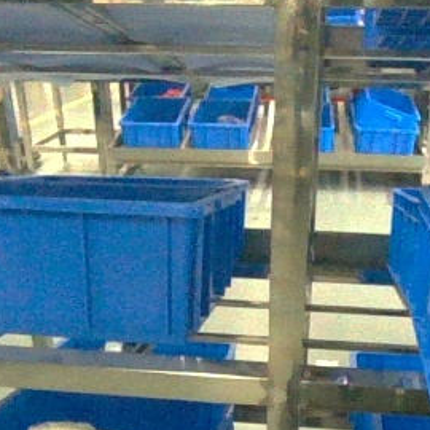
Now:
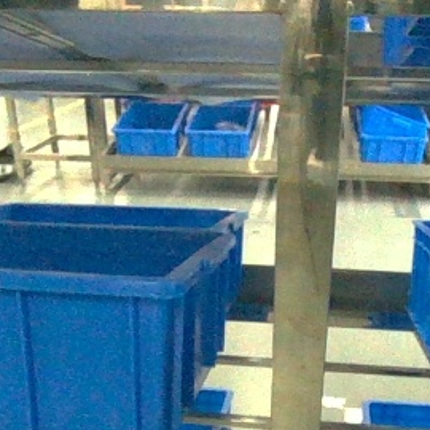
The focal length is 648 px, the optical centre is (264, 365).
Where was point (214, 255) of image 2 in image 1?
[225, 199]
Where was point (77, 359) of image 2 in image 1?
[124, 266]
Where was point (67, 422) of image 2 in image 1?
[115, 315]
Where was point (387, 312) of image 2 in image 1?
[372, 269]
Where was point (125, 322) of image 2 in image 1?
[160, 236]
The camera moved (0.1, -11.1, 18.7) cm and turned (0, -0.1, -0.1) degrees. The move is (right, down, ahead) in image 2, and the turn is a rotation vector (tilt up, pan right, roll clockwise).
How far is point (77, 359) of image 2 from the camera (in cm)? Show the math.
Same point in image 1: (124, 266)
Lens distortion: small
With the camera's turn undone = (124, 266) rotated by (0, 0.1, 0.1) degrees = (125, 266)
Disparity in y = 266 - 359 = -93 px
Pixels from centre = 266 - 365 = -99 px
Depth = (focal length * move down - pixels from centre * move ahead) / disparity = (648 * (-11.1) - (-99) * 18.7) / (-93) = (-7192.8 - (-1851.3)) / (-93) = -5341.5 / (-93) = 57.4 cm
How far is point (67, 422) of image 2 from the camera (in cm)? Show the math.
Same point in image 1: (115, 315)
Lens distortion: small
With the camera's turn undone = (115, 315) rotated by (0, 0.1, 0.1) degrees = (116, 315)
Disparity in y = 315 - 422 = -107 px
Pixels from centre = 315 - 365 = -50 px
Depth = (focal length * move down - pixels from centre * move ahead) / disparity = (648 * (-11.1) - (-50) * 18.7) / (-107) = (-7192.8 - (-935)) / (-107) = -6257.8 / (-107) = 58.5 cm
